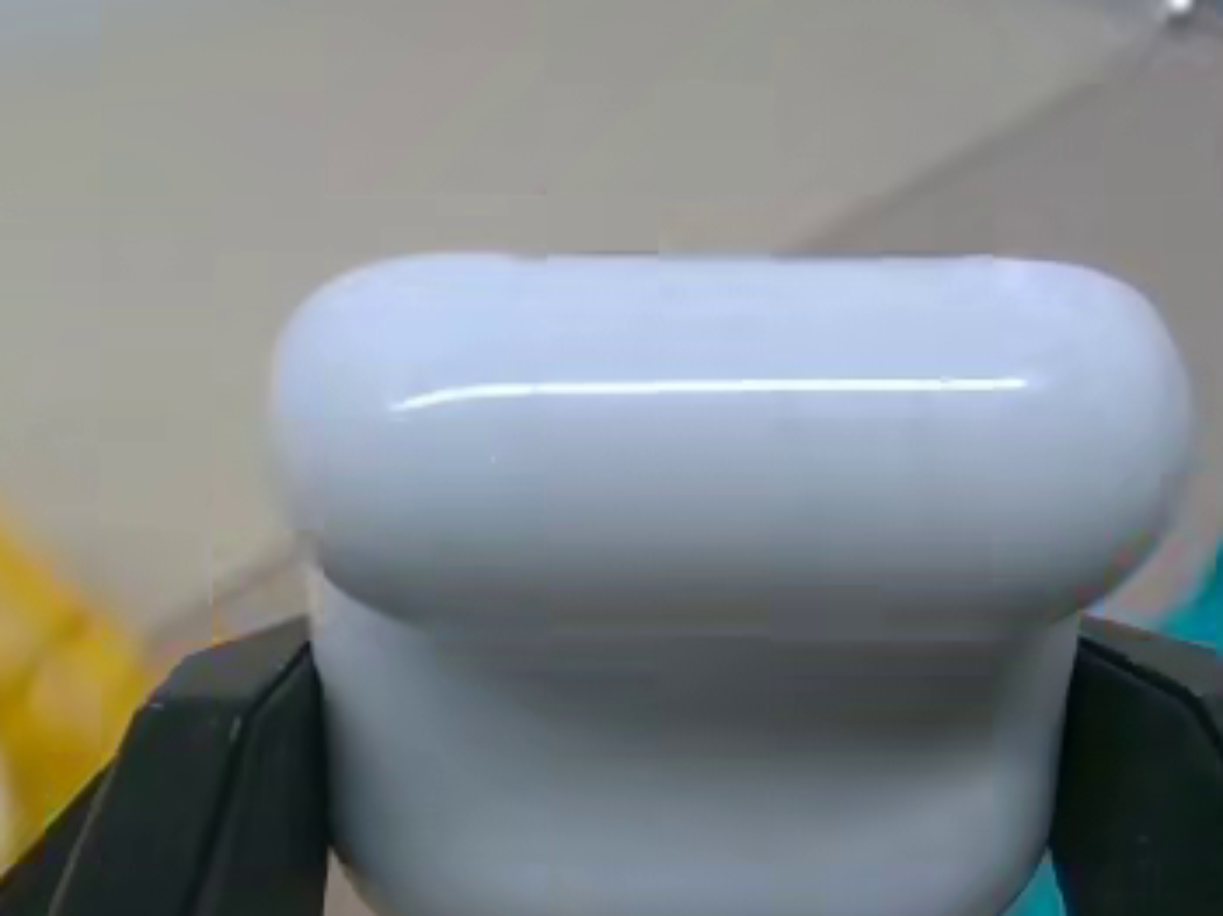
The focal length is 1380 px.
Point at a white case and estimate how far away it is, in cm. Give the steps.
Pixel: (729, 586)
Edge pixels: (315, 612), (1078, 612)
Size in pixels = 1078 − 315 = 763 px
Actual size ≈ 4.5 cm
Distance from the camera = focal length × actual size ÷ size in pixels = 1380 × 4.5 ÷ 763 = 8.1 cm
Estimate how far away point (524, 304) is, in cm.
7.6
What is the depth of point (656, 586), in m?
0.075
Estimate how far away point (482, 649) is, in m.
0.082
